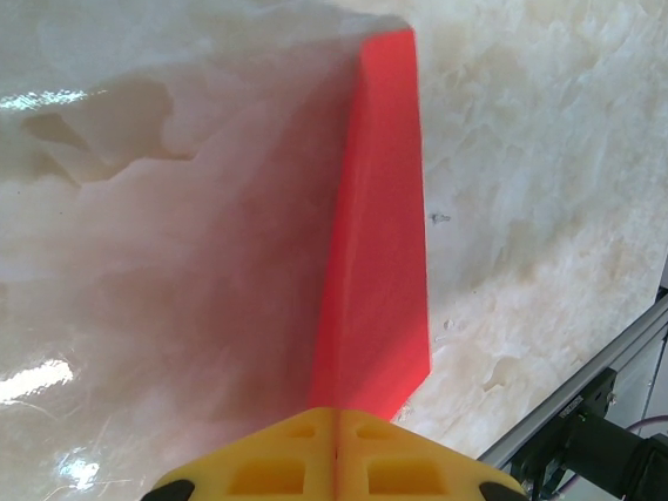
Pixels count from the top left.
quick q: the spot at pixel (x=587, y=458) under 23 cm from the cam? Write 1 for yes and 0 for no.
0

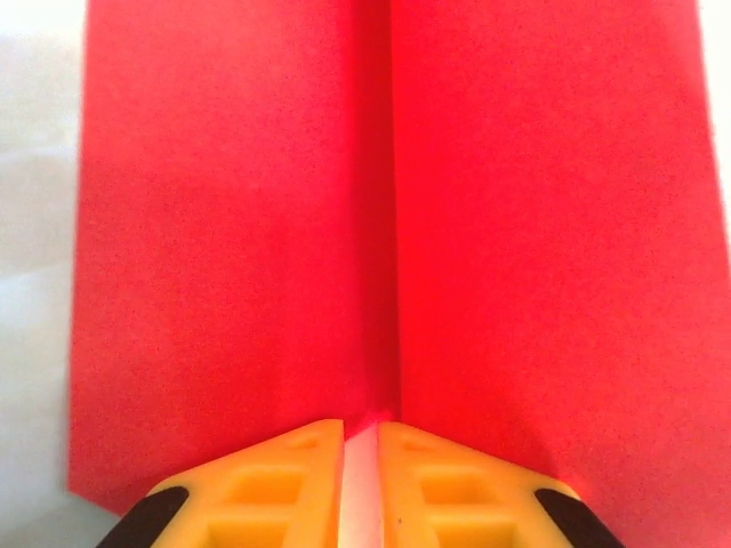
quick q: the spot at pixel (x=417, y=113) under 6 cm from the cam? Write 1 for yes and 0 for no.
0

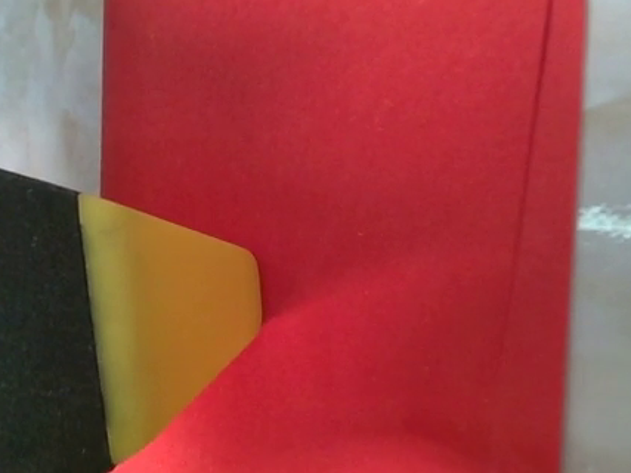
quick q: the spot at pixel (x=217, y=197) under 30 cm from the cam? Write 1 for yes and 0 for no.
1

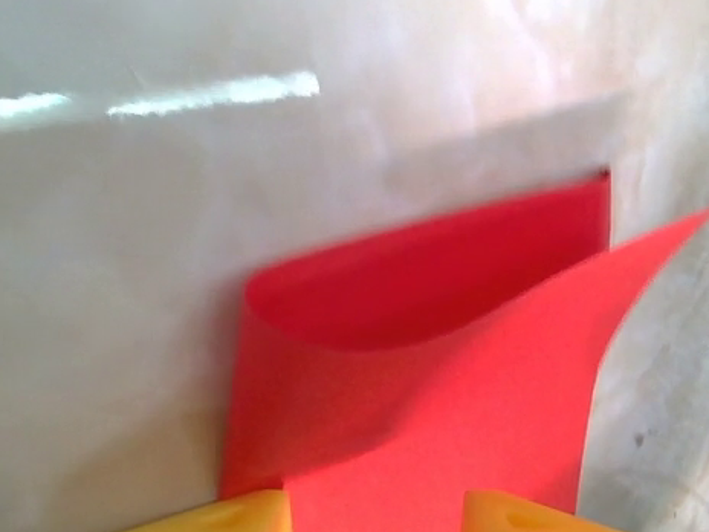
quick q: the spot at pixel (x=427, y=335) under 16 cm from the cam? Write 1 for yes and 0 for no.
1

